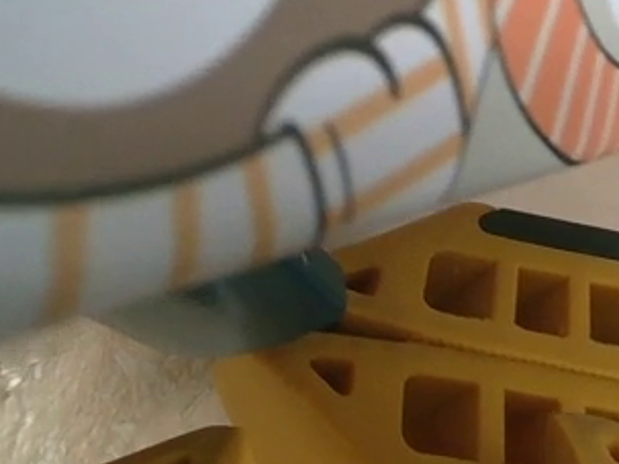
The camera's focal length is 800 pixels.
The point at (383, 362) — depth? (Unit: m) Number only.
0.107
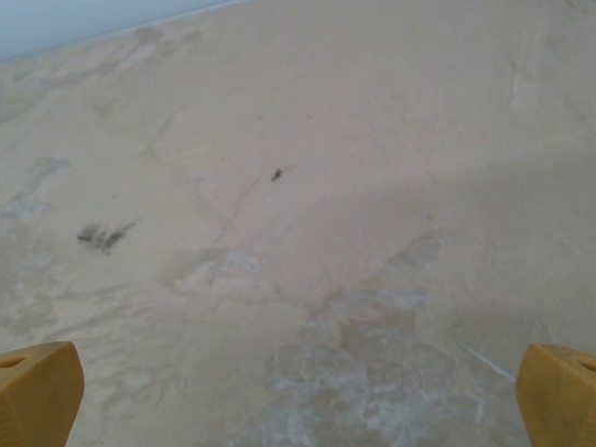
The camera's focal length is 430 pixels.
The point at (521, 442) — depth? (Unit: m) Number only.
0.133
